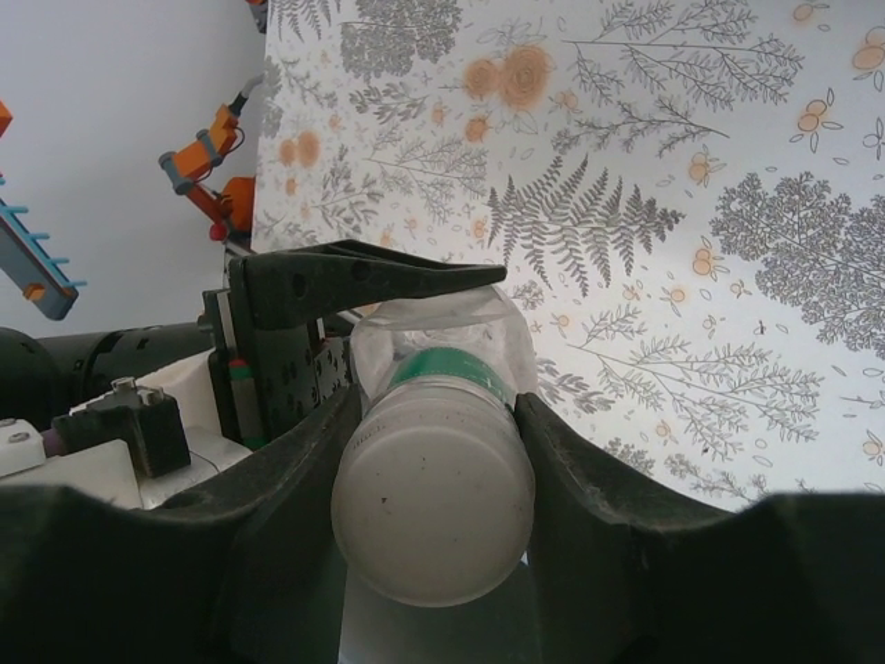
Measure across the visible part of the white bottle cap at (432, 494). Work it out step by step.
Actual span ~ 4.5 cm
Edge pixels: (432, 381), (432, 606)
Span in the image = 606 - 381 = 225 px
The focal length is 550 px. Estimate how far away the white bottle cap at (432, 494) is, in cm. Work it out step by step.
Distance = focal length * actual span / span in the image = 550 * 4.5 / 225 = 11.0 cm
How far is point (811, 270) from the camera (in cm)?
31.0
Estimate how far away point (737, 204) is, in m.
0.33
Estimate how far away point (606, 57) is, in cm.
36.8
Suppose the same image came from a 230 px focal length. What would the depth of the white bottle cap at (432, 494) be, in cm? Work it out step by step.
Distance = focal length * actual span / span in the image = 230 * 4.5 / 225 = 4.6 cm
